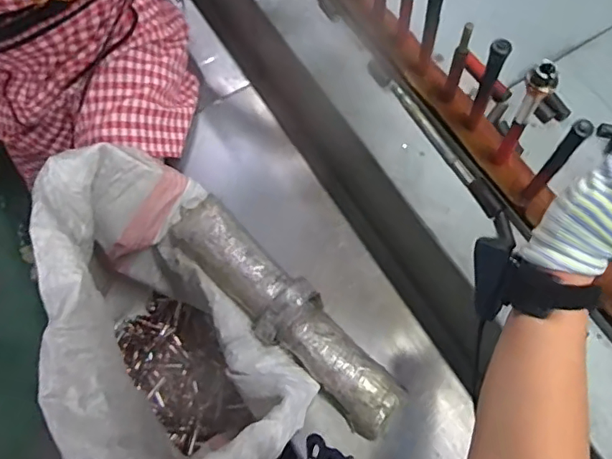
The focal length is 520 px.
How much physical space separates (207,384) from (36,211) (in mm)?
685

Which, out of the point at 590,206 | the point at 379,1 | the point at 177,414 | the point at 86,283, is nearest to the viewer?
the point at 590,206

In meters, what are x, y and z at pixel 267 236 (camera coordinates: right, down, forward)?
(-0.065, 0.012, 0.879)

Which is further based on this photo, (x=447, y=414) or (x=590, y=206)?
(x=447, y=414)

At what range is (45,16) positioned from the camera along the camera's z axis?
2.556 feet

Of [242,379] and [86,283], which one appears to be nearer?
[86,283]

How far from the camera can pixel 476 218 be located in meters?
0.642

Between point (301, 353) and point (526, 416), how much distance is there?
0.359 meters

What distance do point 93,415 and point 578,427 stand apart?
18.94 inches

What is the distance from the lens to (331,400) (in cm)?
72.9

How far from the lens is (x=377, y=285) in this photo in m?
0.813

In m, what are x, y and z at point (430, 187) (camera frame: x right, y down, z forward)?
(0.156, -0.053, 0.654)

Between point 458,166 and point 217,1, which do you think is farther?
point 217,1

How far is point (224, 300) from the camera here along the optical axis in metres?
0.803

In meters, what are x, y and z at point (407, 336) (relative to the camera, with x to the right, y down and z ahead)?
(0.151, 0.161, 0.782)

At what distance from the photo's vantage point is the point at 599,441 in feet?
1.784

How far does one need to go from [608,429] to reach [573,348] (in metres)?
0.217

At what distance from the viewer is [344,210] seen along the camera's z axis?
859 millimetres

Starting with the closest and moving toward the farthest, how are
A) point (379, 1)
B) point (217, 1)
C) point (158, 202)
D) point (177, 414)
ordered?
point (379, 1)
point (158, 202)
point (217, 1)
point (177, 414)

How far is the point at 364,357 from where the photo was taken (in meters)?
0.716

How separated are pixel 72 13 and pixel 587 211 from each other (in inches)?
28.98

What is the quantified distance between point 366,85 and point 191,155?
0.343 m

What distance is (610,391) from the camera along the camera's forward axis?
566 mm
